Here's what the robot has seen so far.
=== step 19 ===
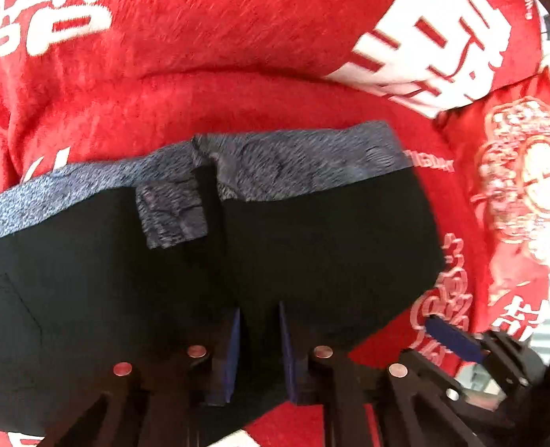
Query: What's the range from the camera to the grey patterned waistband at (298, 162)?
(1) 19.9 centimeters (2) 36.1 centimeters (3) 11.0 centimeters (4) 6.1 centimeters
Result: (1) 19.9 centimeters
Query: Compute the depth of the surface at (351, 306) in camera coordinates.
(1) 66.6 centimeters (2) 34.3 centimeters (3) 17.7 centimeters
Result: (3) 17.7 centimeters
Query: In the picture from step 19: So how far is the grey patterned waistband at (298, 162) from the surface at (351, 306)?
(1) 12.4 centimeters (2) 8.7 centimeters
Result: (1) 12.4 centimeters
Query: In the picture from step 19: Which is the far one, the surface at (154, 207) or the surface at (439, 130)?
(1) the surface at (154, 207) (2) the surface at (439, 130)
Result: (2) the surface at (439, 130)
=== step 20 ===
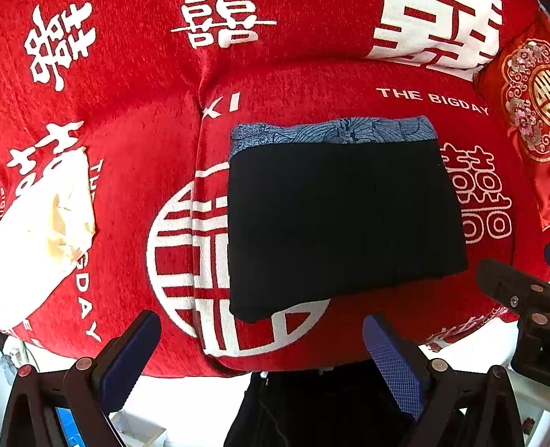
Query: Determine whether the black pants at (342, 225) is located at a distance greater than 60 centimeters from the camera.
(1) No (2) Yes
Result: (1) No
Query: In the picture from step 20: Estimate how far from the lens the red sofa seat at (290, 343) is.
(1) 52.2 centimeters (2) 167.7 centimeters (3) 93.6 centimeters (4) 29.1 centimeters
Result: (4) 29.1 centimeters
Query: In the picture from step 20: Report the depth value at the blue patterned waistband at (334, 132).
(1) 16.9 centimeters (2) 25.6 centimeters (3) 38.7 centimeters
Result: (2) 25.6 centimeters
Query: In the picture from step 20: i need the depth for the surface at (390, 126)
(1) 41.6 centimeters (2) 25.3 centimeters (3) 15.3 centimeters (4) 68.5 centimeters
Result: (2) 25.3 centimeters
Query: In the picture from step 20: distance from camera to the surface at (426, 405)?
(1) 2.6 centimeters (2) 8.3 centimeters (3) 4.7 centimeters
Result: (3) 4.7 centimeters
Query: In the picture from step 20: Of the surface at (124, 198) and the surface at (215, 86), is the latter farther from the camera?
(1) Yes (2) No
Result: (1) Yes
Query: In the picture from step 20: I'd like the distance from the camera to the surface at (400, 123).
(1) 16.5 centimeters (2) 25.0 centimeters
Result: (2) 25.0 centimeters
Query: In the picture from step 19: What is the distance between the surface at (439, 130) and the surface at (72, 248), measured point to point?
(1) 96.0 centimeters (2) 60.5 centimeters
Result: (2) 60.5 centimeters
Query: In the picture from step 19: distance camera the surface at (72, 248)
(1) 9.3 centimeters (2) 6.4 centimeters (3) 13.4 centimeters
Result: (3) 13.4 centimeters
